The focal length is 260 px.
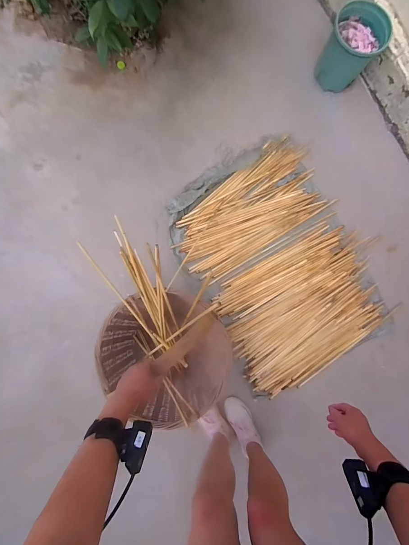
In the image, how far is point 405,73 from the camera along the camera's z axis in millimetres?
1042

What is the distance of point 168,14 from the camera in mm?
1105

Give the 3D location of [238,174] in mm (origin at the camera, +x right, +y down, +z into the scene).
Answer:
(148, -419, 1115)

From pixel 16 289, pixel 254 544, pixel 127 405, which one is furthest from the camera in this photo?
pixel 16 289

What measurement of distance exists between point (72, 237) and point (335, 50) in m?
1.363

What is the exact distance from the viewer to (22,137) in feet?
3.537

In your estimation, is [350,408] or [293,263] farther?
[293,263]

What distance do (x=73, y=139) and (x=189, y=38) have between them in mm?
679

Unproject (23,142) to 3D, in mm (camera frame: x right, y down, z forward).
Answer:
(-736, -529, 1075)

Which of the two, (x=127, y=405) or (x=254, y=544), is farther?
(x=254, y=544)

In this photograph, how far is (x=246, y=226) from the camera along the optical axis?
1.105 m

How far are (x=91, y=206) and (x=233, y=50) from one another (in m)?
0.965

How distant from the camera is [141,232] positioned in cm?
106.9

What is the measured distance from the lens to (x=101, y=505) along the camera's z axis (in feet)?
1.114

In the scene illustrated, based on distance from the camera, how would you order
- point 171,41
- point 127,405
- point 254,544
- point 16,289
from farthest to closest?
point 171,41 → point 16,289 → point 254,544 → point 127,405

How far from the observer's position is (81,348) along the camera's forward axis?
1.023 metres

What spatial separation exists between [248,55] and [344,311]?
1237 mm

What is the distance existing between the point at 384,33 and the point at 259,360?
1.385m

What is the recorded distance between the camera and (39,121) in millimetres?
1094

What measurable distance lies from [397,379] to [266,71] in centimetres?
152.7

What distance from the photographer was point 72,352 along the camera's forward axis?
3.458 ft

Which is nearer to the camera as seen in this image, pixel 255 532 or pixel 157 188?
pixel 255 532

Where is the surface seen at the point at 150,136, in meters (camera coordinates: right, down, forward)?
(-0.244, -0.623, 1.199)
